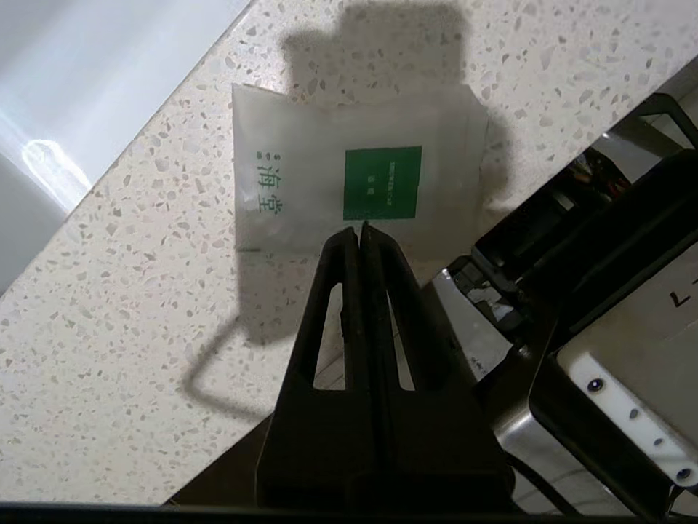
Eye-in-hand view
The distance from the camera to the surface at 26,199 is 297 millimeters.
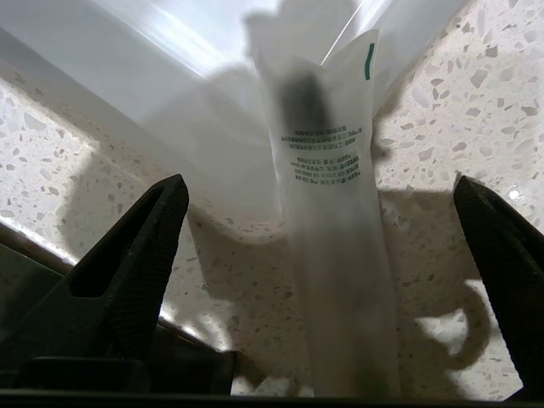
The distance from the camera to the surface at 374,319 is 145 millimeters.
